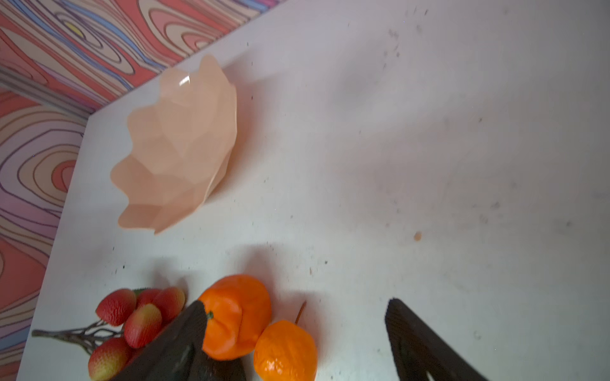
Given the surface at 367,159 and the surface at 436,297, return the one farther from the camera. The surface at 367,159.
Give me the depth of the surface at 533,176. 17.3 cm.
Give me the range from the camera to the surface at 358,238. 22.1 cm.
